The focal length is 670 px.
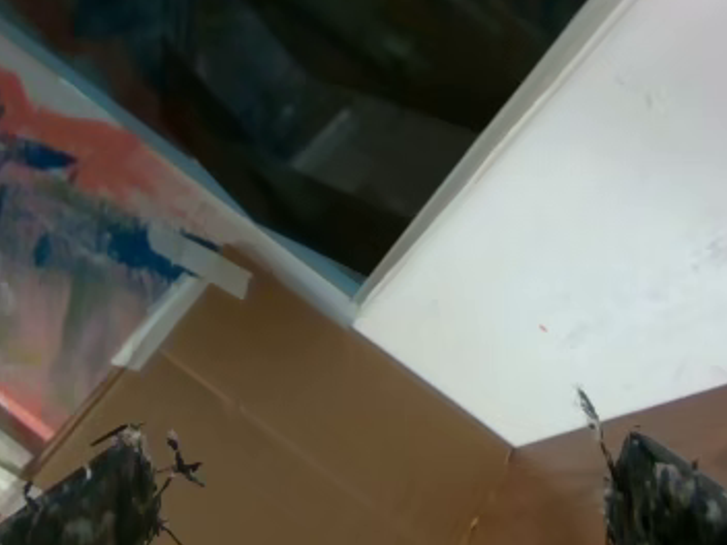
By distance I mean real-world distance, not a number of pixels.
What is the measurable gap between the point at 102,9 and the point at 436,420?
0.99 metres

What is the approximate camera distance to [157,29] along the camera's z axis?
1286 mm

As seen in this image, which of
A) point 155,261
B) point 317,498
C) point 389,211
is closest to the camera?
point 389,211

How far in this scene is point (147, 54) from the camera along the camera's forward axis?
4.134 ft

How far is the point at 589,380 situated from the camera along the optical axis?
0.88 m

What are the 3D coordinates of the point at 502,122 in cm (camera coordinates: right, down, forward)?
(14.0, -15.0, 66.8)

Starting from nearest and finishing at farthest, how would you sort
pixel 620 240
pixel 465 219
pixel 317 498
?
pixel 620 240 < pixel 465 219 < pixel 317 498

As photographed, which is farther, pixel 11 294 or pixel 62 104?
pixel 62 104

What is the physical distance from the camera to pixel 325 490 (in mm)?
1039

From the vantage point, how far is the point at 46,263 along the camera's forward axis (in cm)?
106.3

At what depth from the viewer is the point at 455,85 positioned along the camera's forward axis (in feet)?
4.76

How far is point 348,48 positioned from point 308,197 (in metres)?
0.45

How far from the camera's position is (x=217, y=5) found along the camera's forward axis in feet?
4.35

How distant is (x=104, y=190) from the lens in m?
1.13

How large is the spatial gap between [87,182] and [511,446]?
84.7 cm

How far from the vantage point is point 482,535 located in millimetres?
1035

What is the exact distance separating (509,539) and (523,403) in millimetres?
195

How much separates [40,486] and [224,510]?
0.26 m

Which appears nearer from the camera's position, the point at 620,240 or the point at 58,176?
the point at 620,240

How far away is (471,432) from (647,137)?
2.295ft

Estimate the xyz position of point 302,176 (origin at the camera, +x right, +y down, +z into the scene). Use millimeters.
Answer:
(-101, -160, 1110)

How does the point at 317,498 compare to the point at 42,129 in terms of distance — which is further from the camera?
the point at 42,129

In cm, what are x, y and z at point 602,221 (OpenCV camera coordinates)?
(23.5, -5.0, 65.7)
